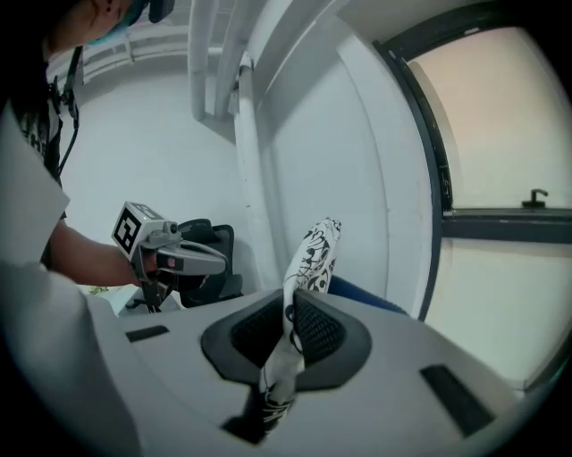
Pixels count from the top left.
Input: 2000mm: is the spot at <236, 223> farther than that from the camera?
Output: No.
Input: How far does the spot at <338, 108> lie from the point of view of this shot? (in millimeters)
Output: 375mm.
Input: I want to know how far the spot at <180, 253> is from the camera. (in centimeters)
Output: 17.1cm.
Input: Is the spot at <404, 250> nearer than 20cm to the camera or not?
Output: No.
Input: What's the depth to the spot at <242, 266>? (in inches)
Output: 46.7in.
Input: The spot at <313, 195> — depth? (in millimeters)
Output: 621mm.
